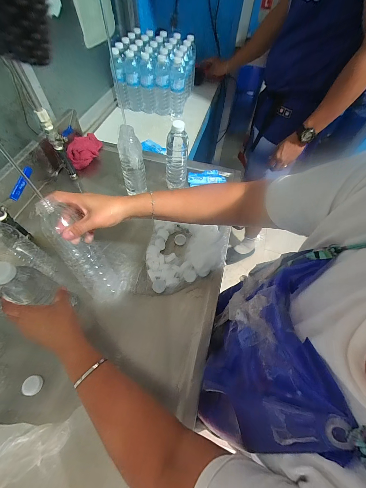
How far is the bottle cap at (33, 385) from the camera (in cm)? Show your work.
Edges: (21, 385), (43, 385)
Actual size: about 4.0 cm
Size in the image = 43 - 21 = 22 px
Focal length: about 200 px
Distance from the camera = focal length * actual size / size in the image = 200 * 4.0 / 22 = 36.4 cm
